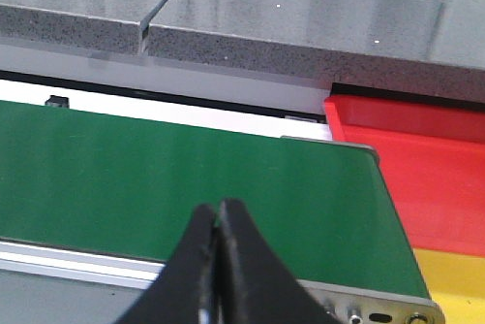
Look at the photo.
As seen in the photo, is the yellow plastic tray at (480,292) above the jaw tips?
no

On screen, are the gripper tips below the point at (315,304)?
no

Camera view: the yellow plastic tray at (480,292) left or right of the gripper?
right

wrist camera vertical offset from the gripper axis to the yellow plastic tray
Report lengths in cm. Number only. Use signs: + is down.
+17.1

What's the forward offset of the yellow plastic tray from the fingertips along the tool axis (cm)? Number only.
17.9

